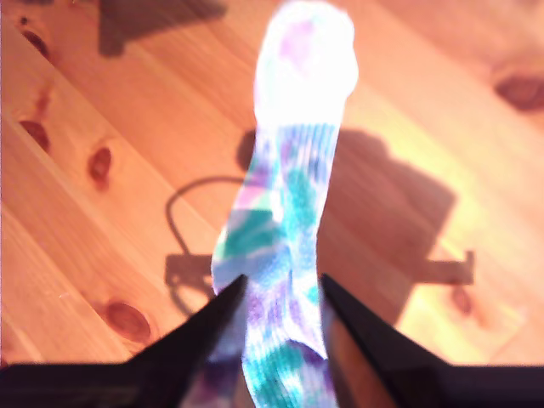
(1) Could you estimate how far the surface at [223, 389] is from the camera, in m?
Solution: approx. 0.099 meters
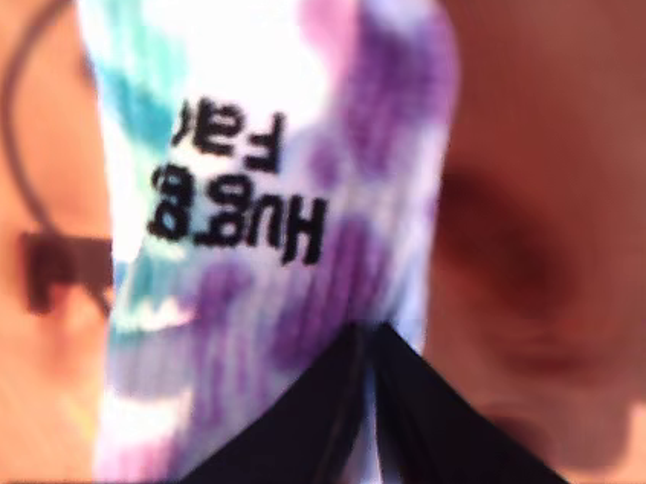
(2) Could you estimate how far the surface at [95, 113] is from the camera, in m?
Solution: approx. 0.144 meters
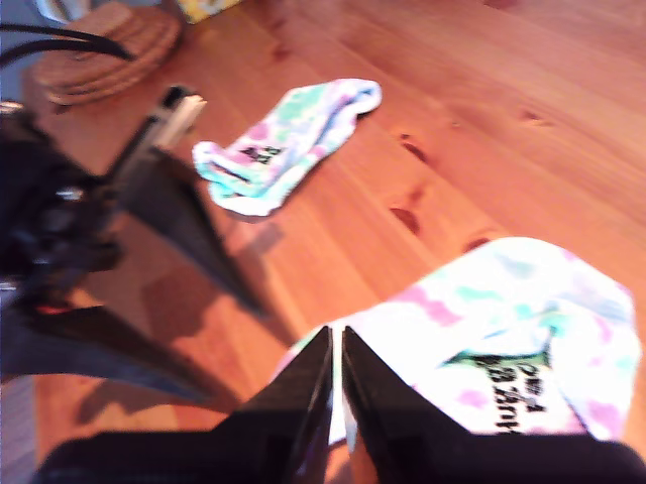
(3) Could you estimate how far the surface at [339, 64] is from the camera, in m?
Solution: approx. 0.482 meters
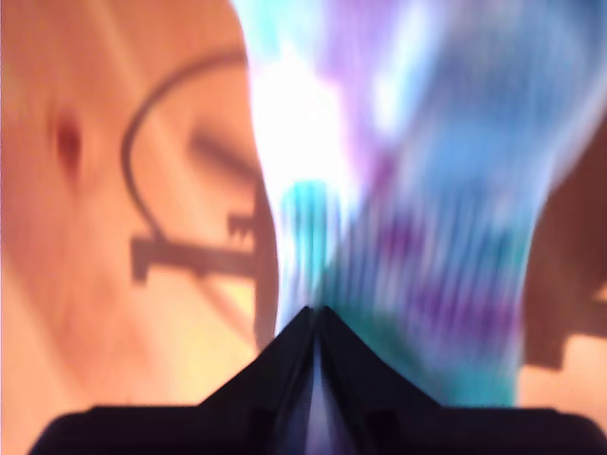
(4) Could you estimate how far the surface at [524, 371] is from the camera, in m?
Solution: approx. 0.123 meters
